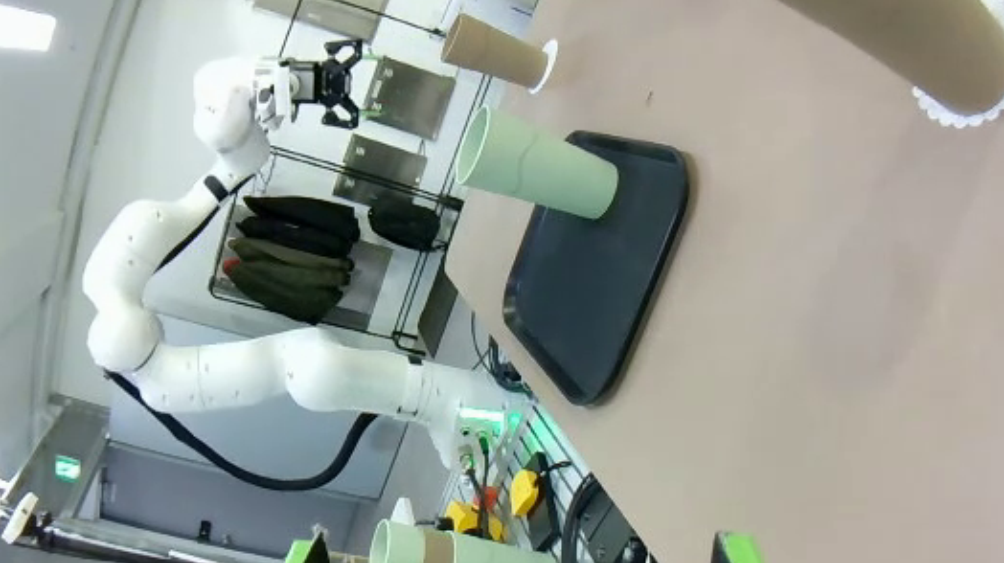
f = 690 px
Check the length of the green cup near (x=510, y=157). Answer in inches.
6.8 inches

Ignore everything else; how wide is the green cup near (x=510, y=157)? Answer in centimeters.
7.2 centimeters

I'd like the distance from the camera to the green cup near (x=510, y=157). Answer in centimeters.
66.7 centimeters

